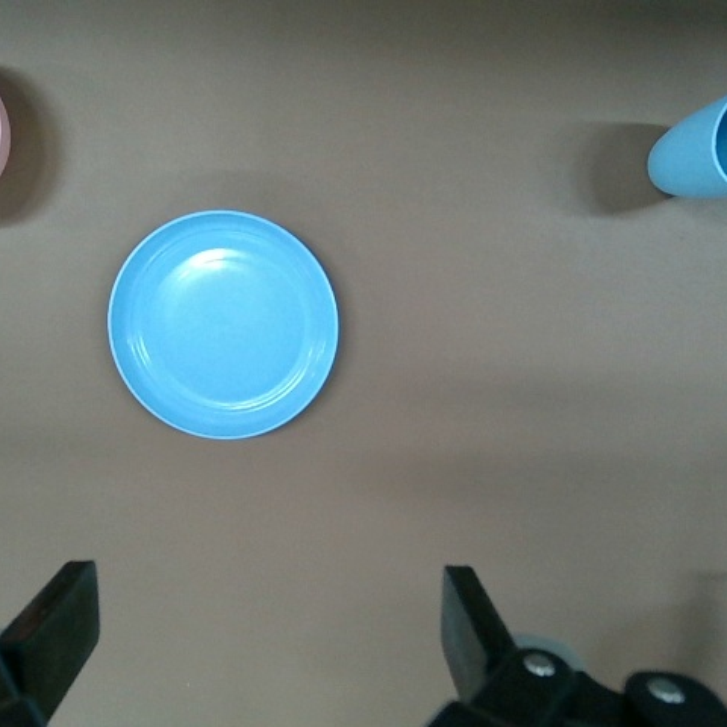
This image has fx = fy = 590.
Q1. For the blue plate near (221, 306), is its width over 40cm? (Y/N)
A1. N

